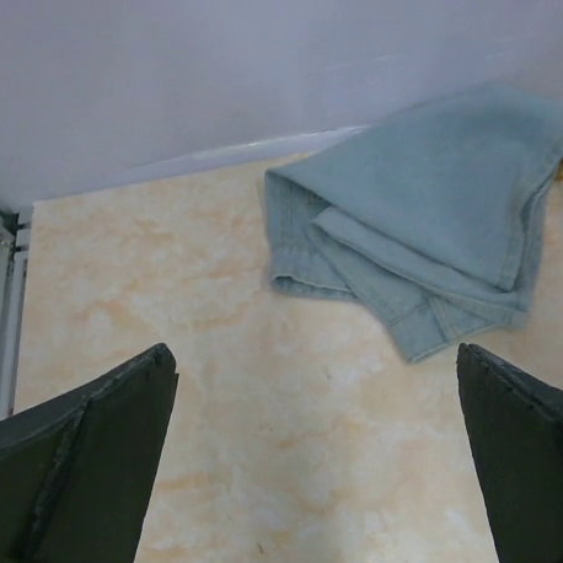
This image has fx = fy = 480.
[request] Find the true width of the grey-blue cloth at [412, 220].
Options: 0.156 meters | 0.552 meters | 1.037 meters | 0.294 meters
[reply] 0.294 meters
[request] Find the distance between the grey-blue cloth at [412, 220] and the camera.
Options: 0.451 meters | 0.217 meters
[reply] 0.451 meters
